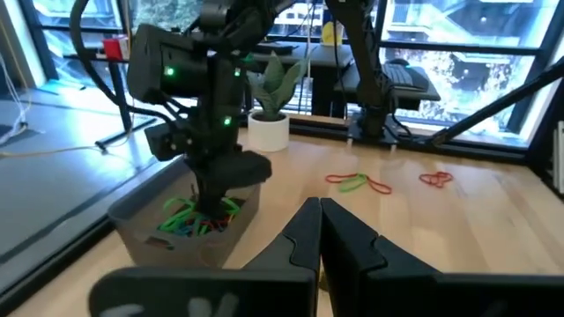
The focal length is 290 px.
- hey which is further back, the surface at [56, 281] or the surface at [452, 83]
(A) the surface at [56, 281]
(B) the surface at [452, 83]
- (B) the surface at [452, 83]
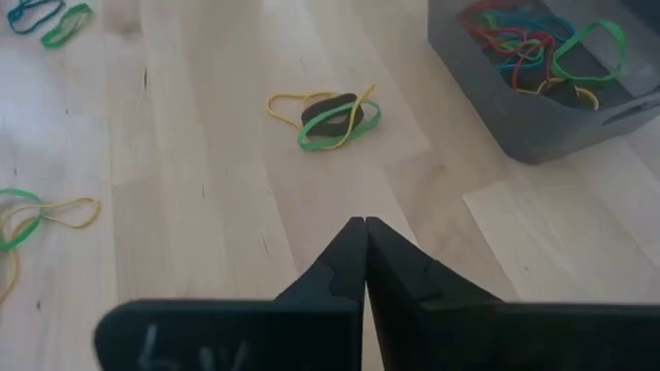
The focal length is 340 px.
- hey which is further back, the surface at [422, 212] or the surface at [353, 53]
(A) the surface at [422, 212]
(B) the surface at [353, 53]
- (B) the surface at [353, 53]
